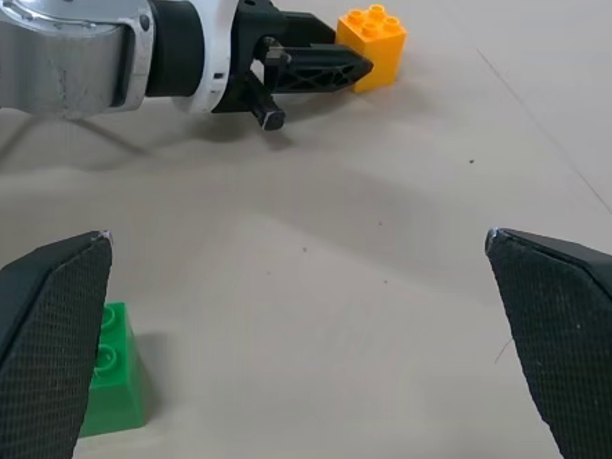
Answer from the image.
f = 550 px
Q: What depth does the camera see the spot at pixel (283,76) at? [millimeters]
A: Roughly 285 millimeters from the viewpoint.
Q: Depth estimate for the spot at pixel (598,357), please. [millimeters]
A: Roughly 77 millimeters.
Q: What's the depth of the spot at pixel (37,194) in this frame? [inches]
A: That's 10.0 inches.
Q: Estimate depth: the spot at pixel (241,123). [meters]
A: 0.308 meters from the camera.
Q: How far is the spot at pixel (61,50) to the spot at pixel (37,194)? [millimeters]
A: Roughly 81 millimeters in a straight line.
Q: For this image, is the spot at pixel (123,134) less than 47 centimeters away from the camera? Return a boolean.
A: True
